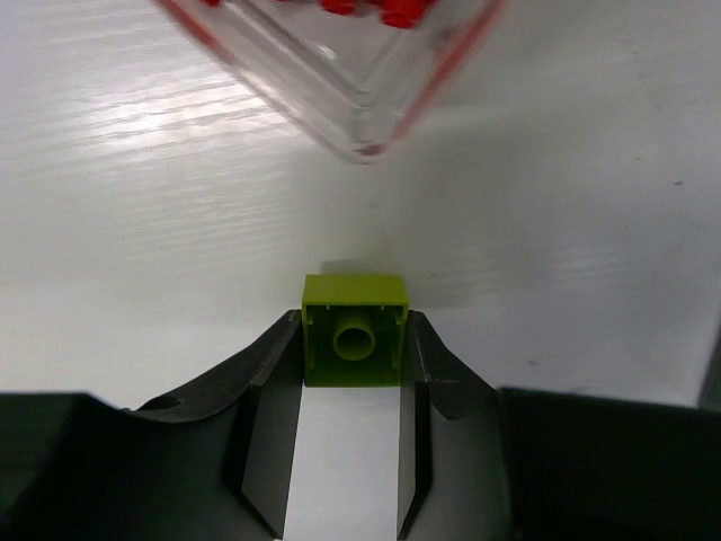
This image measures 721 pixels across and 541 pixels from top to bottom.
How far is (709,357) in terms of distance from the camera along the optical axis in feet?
0.55

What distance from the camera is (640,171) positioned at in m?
0.14

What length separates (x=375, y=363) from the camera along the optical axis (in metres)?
0.15

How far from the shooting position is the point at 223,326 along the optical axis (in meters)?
0.16

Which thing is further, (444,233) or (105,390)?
(105,390)

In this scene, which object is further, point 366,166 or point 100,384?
point 100,384

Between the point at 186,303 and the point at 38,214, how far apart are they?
0.06 m

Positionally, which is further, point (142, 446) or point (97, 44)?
point (97, 44)

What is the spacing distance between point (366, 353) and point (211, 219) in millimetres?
68

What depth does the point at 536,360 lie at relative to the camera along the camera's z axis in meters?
0.17

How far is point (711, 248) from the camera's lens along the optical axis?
15.0 centimetres

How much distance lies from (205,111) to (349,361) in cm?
9.1

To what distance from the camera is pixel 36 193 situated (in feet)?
0.47

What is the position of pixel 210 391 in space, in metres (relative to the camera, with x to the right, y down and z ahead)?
(-0.028, 0.021, 0.081)

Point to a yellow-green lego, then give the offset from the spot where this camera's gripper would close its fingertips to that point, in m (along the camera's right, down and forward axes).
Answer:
(354,328), offset (0.004, 0.001, -0.004)

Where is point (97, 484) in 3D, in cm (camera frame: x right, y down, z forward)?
(-2.6, 2.1, 4.4)

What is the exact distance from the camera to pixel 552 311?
6.30 inches

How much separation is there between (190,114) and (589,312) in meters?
0.15
